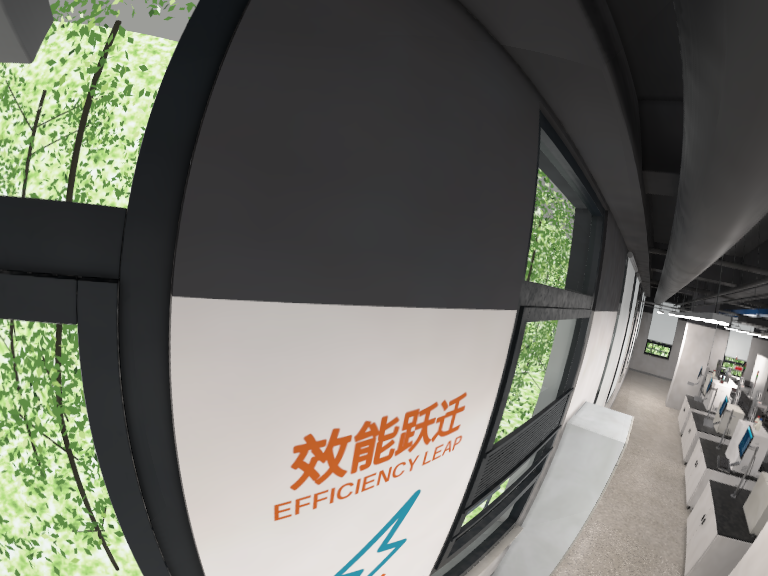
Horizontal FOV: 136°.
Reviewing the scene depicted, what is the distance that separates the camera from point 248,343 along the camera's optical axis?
0.373 meters

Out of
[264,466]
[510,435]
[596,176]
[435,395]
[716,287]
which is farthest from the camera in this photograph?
[716,287]

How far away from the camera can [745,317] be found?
11.500ft

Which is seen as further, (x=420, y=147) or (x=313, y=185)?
(x=420, y=147)

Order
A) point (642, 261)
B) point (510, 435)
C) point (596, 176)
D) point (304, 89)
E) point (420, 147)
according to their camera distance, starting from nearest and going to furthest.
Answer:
1. point (304, 89)
2. point (420, 147)
3. point (510, 435)
4. point (596, 176)
5. point (642, 261)

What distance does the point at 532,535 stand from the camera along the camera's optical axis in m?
1.845

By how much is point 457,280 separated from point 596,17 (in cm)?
83.5

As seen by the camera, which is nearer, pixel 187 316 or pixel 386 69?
pixel 187 316

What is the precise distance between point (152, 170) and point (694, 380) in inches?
445.41

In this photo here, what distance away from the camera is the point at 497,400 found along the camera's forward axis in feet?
3.102

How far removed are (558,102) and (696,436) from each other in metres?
6.696

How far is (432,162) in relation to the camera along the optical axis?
0.533 m

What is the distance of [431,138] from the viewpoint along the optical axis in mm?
521

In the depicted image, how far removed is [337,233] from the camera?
1.422 ft

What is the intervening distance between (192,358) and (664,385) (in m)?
14.408

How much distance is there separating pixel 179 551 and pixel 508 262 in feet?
3.092

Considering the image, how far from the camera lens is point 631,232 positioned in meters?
2.078

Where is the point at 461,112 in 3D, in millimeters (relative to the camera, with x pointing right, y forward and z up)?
(154, 565, 350)

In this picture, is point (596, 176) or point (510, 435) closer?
point (510, 435)

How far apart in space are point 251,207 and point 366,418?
15.49 inches

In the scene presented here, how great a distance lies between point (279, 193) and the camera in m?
0.367

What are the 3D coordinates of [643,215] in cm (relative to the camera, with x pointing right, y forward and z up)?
(168.8, 158.5, 47.2)

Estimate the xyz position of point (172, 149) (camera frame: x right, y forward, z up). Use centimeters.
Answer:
(-23.8, 28.5, 15.6)
